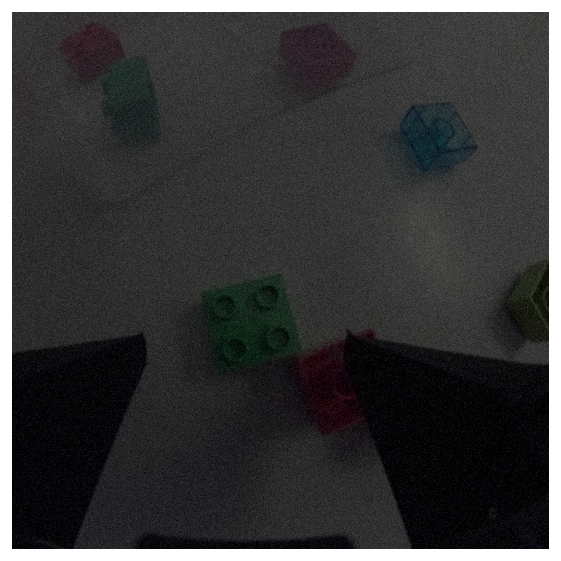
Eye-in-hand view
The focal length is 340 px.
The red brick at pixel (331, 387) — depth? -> about 4.5 inches
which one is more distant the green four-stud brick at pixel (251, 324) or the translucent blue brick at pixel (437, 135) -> the translucent blue brick
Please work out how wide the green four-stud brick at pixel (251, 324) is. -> about 1.2 inches
